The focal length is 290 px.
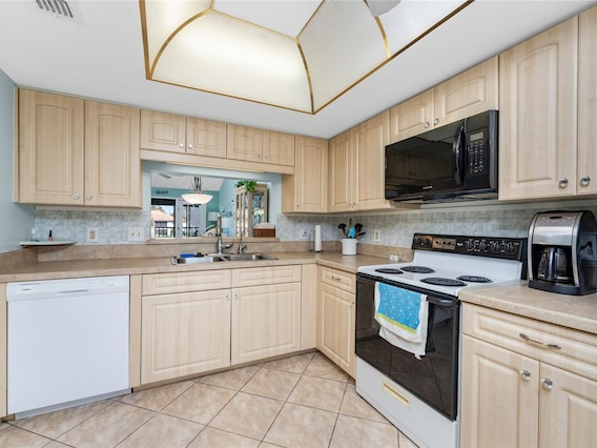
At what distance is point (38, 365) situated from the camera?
5.93 feet

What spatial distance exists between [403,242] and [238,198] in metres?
1.91

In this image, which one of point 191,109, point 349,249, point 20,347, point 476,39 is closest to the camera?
point 476,39

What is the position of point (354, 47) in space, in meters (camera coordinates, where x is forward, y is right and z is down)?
(1.80, 0.36, -1.11)

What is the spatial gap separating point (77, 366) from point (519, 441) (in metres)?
2.44

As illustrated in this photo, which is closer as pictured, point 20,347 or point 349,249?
point 20,347

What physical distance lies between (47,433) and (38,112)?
2054mm

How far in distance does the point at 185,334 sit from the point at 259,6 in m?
2.25

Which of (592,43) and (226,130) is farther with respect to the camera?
(226,130)

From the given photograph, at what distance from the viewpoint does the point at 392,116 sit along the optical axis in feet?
7.21

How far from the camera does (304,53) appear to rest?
6.94 feet

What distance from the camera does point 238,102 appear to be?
86.6 inches

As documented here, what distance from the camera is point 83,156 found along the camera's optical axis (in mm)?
2176

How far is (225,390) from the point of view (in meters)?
2.11

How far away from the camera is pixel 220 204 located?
10.9 ft

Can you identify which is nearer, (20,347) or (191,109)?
(20,347)

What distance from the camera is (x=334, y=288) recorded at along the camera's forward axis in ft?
7.83

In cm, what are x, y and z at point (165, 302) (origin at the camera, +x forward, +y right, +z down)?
(212, -96, 57)

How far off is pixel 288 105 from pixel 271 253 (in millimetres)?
1480

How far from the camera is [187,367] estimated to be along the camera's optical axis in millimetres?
2187

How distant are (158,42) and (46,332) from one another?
6.17 feet

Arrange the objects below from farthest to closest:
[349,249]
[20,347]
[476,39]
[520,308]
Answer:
[349,249]
[20,347]
[476,39]
[520,308]

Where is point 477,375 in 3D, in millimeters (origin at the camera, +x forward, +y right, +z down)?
(1298, 823, 696)
